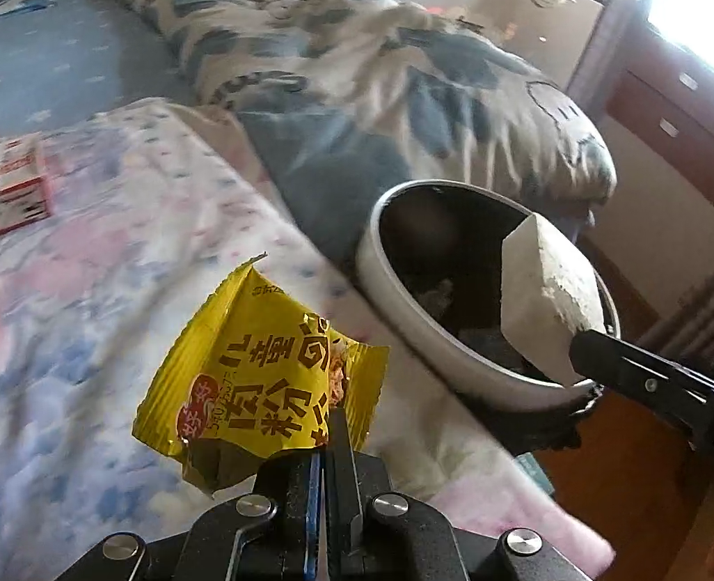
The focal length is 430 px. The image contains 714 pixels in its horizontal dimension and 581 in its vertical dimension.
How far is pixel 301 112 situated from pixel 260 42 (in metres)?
0.205

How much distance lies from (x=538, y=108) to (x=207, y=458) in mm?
562

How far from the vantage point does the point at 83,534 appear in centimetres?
12.2

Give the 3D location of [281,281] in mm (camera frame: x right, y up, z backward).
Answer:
(-42, 5, -240)

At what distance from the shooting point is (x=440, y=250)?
0.367m

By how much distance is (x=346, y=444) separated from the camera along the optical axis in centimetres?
9.6

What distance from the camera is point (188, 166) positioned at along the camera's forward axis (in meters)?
0.300

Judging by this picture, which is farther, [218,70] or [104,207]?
[218,70]

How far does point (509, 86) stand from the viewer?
504mm

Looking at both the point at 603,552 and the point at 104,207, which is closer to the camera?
the point at 603,552

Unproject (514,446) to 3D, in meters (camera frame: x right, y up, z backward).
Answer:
(0.092, -0.088, -0.224)

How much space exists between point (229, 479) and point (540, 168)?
1.594 feet

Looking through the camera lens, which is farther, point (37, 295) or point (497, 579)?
point (37, 295)

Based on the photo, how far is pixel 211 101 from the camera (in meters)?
0.407

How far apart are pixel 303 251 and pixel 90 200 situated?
0.155 m

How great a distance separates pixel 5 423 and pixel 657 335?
1.689 metres

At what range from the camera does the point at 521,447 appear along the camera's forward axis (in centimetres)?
22.5

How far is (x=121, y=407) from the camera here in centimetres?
16.5

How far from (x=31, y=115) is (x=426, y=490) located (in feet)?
2.286

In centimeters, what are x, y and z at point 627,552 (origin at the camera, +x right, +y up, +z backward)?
(74.4, -67.3, -81.7)

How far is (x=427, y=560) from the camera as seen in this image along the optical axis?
0.196 ft

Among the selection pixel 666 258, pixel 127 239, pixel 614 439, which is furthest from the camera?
pixel 666 258

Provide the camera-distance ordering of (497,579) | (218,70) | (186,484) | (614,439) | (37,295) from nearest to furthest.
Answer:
(497,579) → (186,484) → (37,295) → (218,70) → (614,439)
